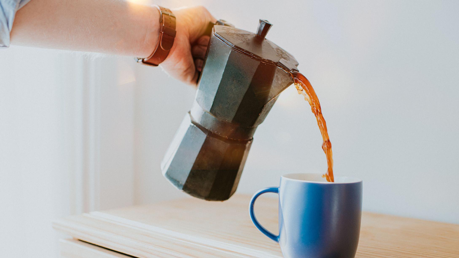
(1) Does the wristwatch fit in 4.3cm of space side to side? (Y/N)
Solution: Y.
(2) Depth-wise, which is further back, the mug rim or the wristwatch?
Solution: The wristwatch.
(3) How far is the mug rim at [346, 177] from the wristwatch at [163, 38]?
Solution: About 26.1cm.
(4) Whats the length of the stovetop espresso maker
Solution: About 19.9cm.
